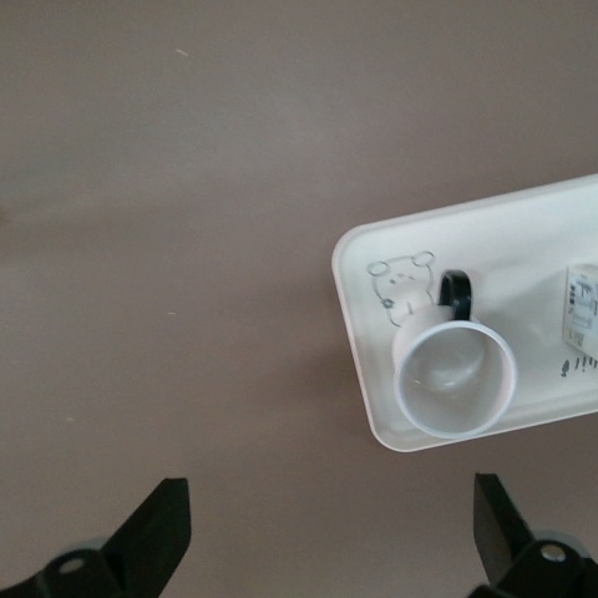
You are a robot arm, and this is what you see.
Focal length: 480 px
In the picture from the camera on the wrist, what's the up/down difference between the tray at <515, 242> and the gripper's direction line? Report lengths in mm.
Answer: Up 94 millimeters.
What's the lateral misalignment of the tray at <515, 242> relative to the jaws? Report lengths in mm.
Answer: Right 144 millimeters.
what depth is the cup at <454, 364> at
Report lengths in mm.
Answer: 455 millimeters.
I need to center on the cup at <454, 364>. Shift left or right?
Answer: Right.
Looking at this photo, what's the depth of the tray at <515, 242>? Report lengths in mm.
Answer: 432 millimeters.
